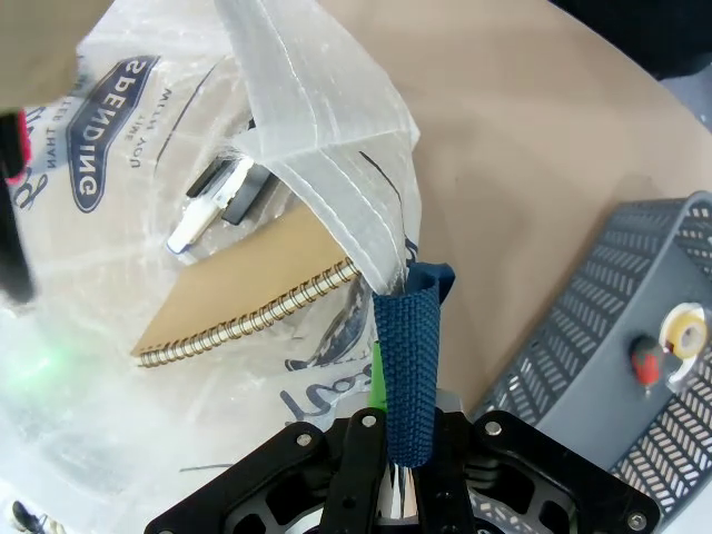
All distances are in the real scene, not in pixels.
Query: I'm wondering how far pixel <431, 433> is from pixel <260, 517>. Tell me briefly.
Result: approx 1.8 in
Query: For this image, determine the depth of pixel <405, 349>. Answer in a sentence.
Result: Pixel <405, 349> sits about 3.4 in away.
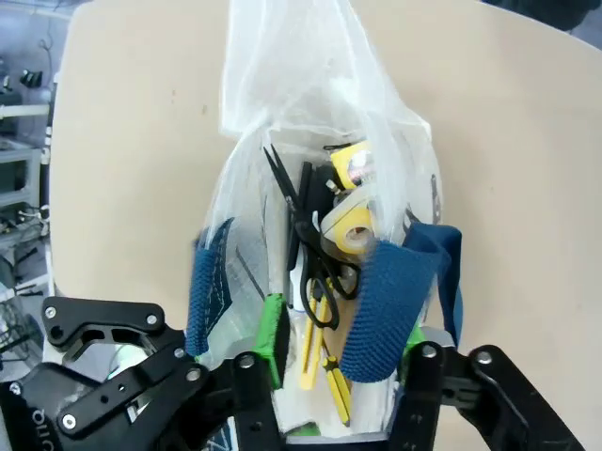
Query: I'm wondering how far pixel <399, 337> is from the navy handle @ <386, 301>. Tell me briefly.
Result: approx 0.5 in
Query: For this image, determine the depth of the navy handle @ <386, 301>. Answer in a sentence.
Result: The navy handle @ <386, 301> sits about 4.2 in away.
